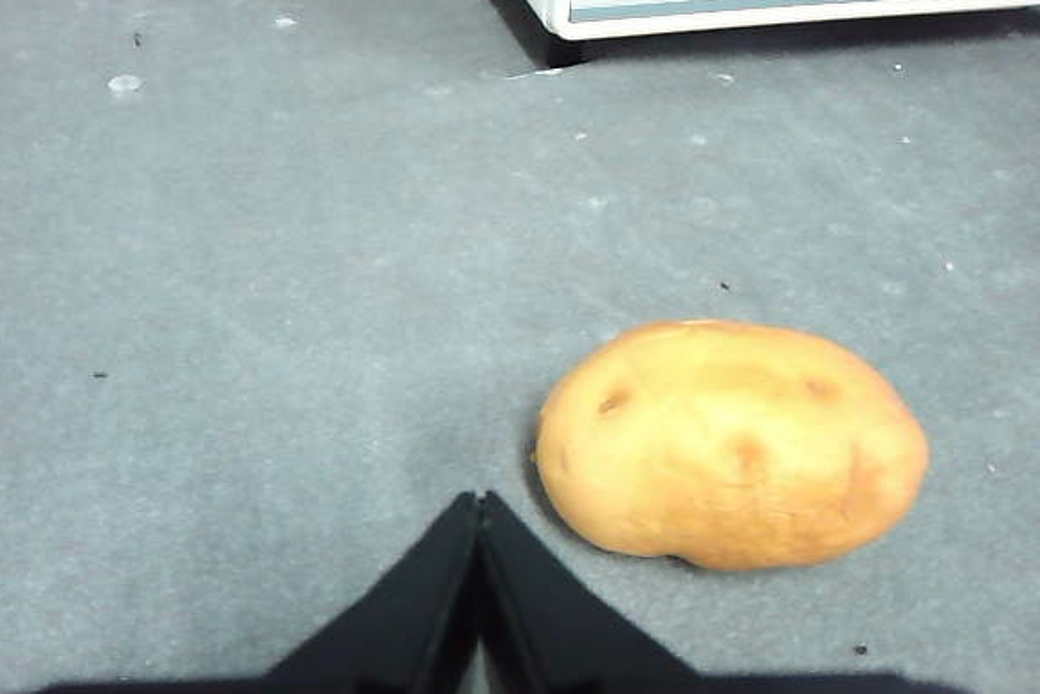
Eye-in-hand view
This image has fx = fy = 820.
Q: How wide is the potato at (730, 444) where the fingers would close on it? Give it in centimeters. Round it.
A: Close to 6 centimeters.
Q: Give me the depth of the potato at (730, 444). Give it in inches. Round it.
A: It's roughly 7 inches from the lens.
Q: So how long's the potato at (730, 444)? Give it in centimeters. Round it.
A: My estimate is 9 centimeters.
